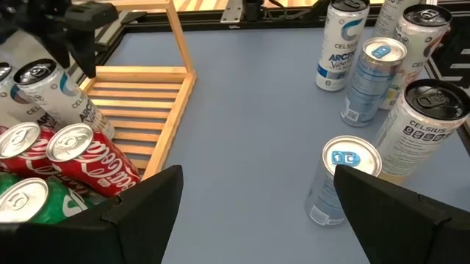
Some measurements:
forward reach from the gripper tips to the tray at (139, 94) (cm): 39.4
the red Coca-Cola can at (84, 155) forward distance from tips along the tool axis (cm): 14.6
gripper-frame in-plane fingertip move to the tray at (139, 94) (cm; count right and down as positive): (-21.4, 3.7)
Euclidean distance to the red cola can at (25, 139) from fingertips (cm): 31.5
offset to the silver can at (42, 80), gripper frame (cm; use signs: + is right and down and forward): (-25.4, -1.8, 20.2)
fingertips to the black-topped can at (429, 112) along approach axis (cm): 11.6
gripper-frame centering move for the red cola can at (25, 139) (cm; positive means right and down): (-26.5, 4.7)
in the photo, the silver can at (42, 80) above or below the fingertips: above
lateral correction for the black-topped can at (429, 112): right
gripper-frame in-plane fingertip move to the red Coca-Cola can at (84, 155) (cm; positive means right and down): (-18.4, 5.8)
